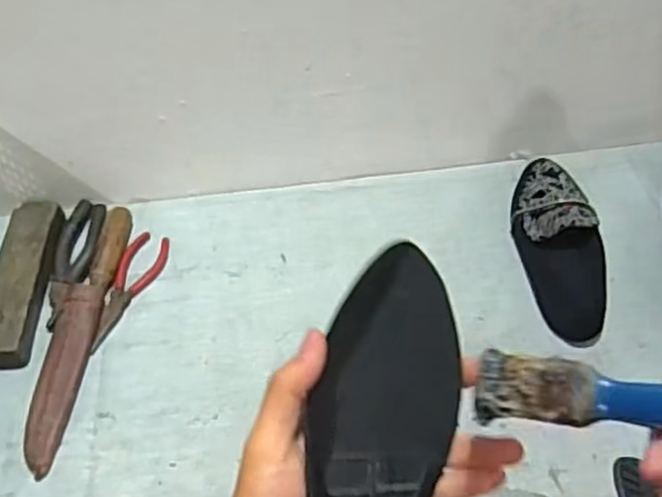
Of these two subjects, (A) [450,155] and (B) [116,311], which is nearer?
(B) [116,311]

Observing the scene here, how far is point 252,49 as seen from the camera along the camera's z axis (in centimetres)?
73.7

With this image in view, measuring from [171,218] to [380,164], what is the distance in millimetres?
253

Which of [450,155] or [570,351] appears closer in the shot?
[570,351]

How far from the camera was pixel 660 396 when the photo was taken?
26.8 centimetres

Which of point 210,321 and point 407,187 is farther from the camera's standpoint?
point 407,187

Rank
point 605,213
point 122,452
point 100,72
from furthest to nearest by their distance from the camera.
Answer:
point 605,213 → point 100,72 → point 122,452

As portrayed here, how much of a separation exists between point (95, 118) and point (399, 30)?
33.7cm

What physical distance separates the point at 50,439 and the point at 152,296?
17.9 cm

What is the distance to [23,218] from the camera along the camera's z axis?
817mm

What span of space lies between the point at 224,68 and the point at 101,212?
9.10 inches

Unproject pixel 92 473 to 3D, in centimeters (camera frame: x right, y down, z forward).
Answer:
(-21.7, 20.5, 66.6)

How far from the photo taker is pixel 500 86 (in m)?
0.792

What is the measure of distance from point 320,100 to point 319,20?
0.097m

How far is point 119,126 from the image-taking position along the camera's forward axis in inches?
31.37

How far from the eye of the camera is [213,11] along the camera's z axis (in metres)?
0.699

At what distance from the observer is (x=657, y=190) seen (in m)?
0.842

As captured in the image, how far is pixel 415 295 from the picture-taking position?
1.128 ft

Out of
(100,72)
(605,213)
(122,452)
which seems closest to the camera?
(122,452)

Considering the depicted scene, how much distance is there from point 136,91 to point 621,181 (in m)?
0.564

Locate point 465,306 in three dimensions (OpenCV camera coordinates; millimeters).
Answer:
(143, 61, 766)

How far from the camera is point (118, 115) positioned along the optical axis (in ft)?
2.583

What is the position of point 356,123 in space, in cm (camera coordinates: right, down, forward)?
(2.9, -13.9, 81.1)
